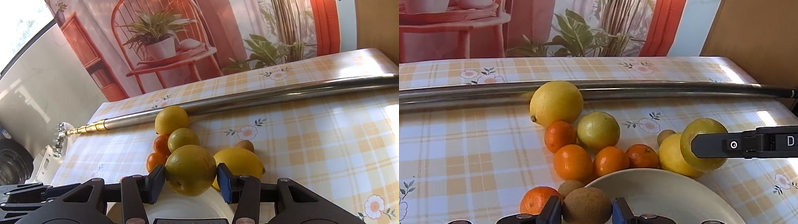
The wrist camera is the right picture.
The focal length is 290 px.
> Verify: width of the big lemon @ column 556, row 103 > 1 inch?
Yes.
> Please determine how far apart the big lemon @ column 556, row 103 and the cream plate @ column 668, row 196 are. I need it in inches. Just the number.
6.0
> What distance is the cream plate @ column 668, row 196 from the camera at, in inches? Just the number.
11.1
